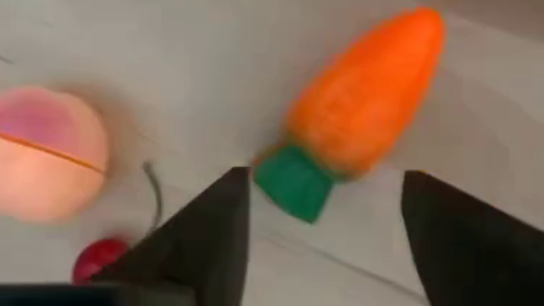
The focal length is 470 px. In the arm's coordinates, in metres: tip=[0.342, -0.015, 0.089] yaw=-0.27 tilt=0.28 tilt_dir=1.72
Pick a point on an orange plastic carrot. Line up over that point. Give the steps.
Orange plastic carrot: at (361, 106)
Going straight down, the gripper lands at: (325, 143)
Error right in the image ≈ 0.014 m
Error up in the image ≈ 0.014 m
Image right, in the arm's axes = (cos(yaw), sin(yaw)) = (cos(-0.27), sin(-0.27)) = (0.964, -0.267)
Image up, in the arm's axes = (-sin(yaw), cos(yaw)) = (0.267, 0.964)
Move = error right × image right + error up × image up = 0.014 × (0.964, -0.267) + 0.014 × (0.267, 0.964) = (0.017, 0.010) m
Goal = tip + move = (0.342, -0.015) + (0.017, 0.010) = (0.359, -0.005) m
Length of the move = √(0.017² + 0.010²) = 0.01972 m
Lined up before moving (within 0.02 m)? 0.01972 < 0.02, so yes
